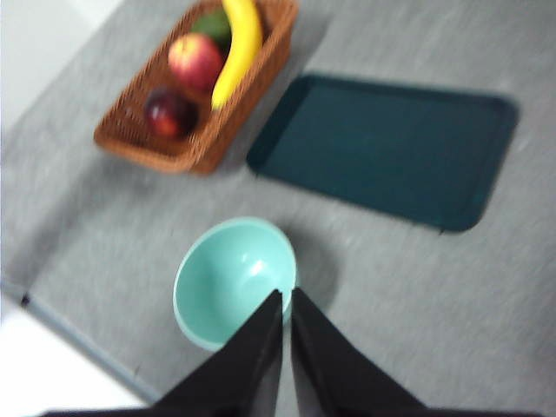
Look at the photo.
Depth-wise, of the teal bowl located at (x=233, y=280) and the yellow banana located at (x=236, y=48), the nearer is the teal bowl.
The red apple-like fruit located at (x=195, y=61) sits fifty-two centimetres from the camera.
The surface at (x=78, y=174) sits fifty-nine centimetres from the camera.
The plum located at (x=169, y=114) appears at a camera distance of fifty centimetres.
